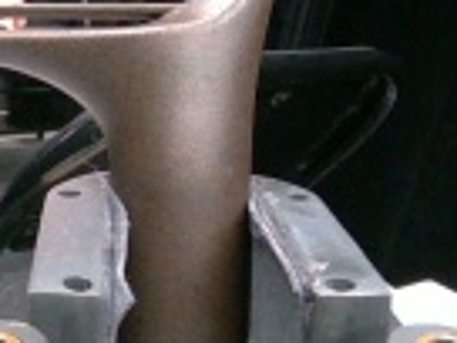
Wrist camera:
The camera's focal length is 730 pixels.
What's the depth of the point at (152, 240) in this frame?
95 mm
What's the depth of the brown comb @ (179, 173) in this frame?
95 mm
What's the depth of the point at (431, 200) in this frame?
1330 mm
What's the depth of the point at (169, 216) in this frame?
95 mm
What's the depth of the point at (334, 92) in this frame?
677 mm
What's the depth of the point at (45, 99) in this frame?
2310 mm
